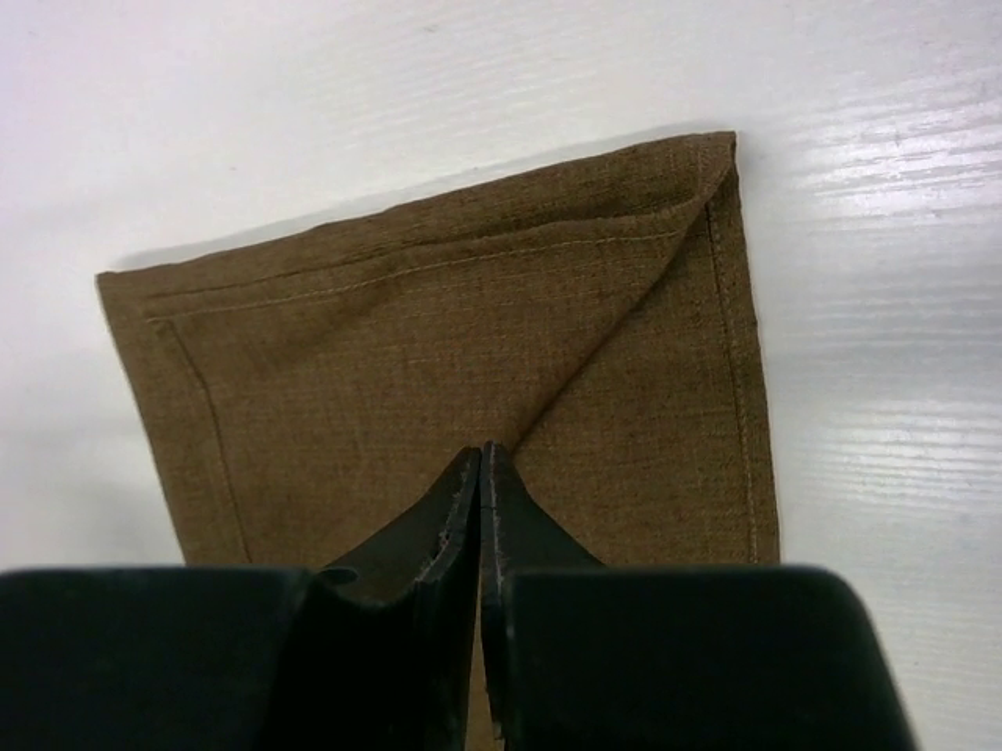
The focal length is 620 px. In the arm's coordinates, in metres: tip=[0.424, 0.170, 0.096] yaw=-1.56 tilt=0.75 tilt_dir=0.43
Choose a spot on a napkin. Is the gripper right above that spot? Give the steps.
Napkin: at (407, 362)
Spot straight below the gripper: (552, 404)
Gap right in the image ≈ -0.052 m
Gap up in the image ≈ 0.012 m
Image right, in the arm's axes = (cos(yaw), sin(yaw)) = (cos(-1.56), sin(-1.56)) = (0.011, -1.000)
Image up, in the arm's axes = (-sin(yaw), cos(yaw)) = (1.000, 0.011)
Move = gap right × image right + gap up × image up = -0.052 × (0.011, -1.000) + 0.012 × (1.000, 0.011) = (0.011, 0.052) m
New position = tip + move = (0.424, 0.170) + (0.011, 0.052) = (0.435, 0.222) m
Distance to move = √(0.011² + 0.052²) = 0.053 m
Lined up (within 0.02 m)? 0.053 ≥ 0.02, so no
